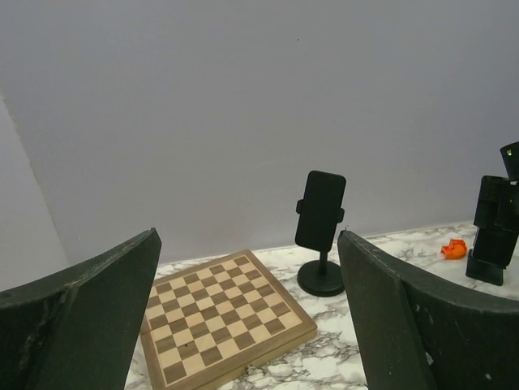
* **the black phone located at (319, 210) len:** 14.5 cm
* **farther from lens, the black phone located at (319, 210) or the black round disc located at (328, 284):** the black round disc
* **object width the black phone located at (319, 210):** 8.4 cm
